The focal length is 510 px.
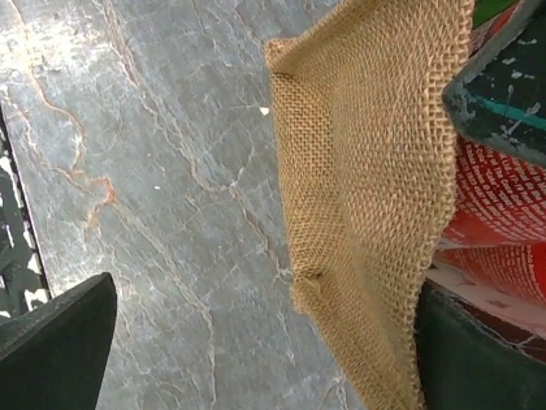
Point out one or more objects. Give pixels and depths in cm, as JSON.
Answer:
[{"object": "canvas bag", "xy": [368, 155], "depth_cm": 15.0}]

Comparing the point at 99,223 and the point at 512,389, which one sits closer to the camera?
the point at 512,389

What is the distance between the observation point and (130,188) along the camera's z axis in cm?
25.1

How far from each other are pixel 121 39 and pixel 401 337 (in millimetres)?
192

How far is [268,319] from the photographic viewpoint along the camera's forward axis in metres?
0.268

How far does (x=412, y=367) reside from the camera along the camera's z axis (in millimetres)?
131

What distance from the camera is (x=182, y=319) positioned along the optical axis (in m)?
0.260

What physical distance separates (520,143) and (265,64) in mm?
177

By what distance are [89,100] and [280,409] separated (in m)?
0.189

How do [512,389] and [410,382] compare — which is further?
[410,382]

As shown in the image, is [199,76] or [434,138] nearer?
[434,138]

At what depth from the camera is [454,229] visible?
0.477 ft

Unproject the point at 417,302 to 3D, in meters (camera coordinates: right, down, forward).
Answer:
(0.037, 0.025, 0.131)

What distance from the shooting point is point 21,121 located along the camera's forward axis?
0.240 m

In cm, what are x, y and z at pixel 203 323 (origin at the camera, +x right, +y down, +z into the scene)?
(-3.6, 6.2, 26.2)

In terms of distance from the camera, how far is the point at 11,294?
0.797ft

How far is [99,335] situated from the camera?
13.1cm

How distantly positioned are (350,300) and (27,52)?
186 mm
